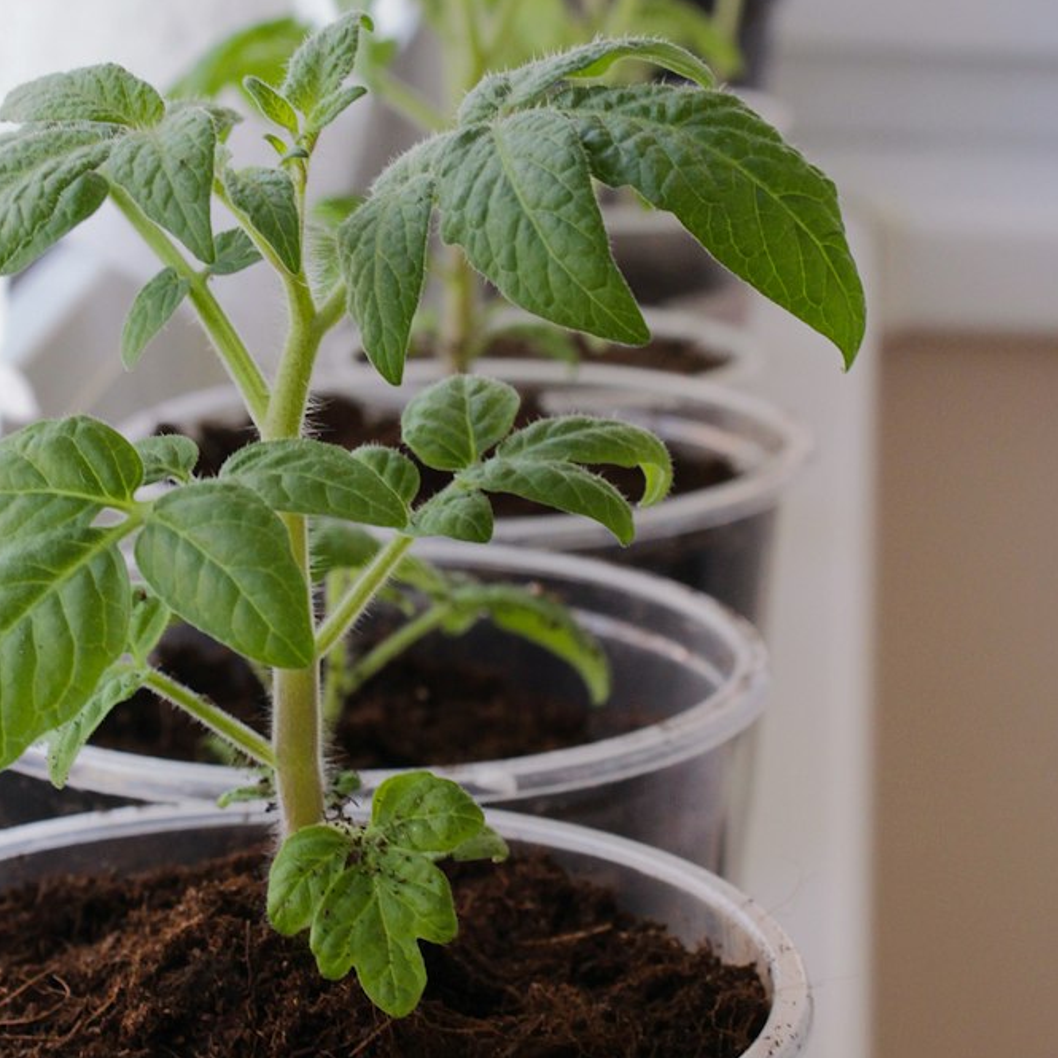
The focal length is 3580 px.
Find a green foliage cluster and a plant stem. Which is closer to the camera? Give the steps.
Green foliage cluster: pixel (296, 492), depth ≈ 29.7 cm
Plant stem: pixel (296, 681), depth ≈ 33.0 cm
Compare the depths: 29.7 < 33.0
Closer to the camera: green foliage cluster
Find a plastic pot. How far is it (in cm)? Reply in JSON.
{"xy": [589, 781], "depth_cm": 39.4}
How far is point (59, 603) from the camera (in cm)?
28.9
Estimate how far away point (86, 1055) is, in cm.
31.8
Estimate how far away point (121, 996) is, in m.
0.33
